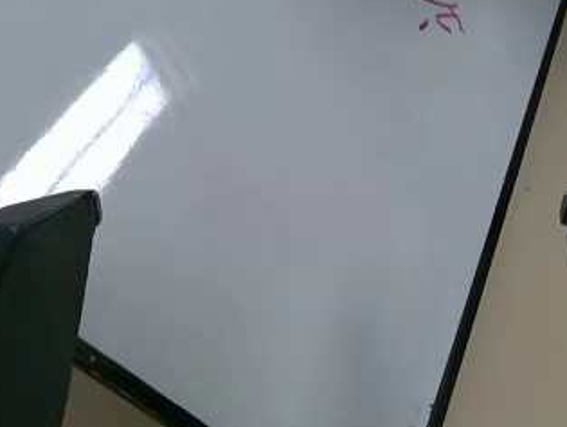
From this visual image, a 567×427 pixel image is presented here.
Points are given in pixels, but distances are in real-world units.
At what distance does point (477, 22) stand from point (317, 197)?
0.404 feet

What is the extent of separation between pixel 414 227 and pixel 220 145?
2.73 inches

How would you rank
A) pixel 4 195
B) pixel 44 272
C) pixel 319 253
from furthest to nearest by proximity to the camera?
pixel 319 253 → pixel 4 195 → pixel 44 272

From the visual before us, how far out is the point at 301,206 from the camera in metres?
0.215

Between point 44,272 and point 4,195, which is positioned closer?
point 44,272

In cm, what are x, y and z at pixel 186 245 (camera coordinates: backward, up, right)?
(-19.3, -0.9, -2.6)

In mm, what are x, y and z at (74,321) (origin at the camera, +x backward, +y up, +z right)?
(-94, -14, -27)

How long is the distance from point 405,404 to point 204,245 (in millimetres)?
72

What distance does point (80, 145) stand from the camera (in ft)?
0.621

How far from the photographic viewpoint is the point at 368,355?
0.206m

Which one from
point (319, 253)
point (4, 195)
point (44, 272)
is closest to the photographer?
point (44, 272)

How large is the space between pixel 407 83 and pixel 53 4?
0.126m

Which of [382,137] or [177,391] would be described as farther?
[382,137]

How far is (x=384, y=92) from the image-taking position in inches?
9.81

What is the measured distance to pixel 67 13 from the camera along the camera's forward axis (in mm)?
203

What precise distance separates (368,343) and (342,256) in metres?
0.026

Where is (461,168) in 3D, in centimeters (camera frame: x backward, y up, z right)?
(-25.2, 1.6, 6.3)

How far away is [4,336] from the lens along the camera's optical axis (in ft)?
0.227

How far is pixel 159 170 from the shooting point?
197 mm

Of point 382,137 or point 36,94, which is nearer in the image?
point 36,94

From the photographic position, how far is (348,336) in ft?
0.676

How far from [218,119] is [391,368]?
8.8 cm

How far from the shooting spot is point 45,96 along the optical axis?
19.0cm
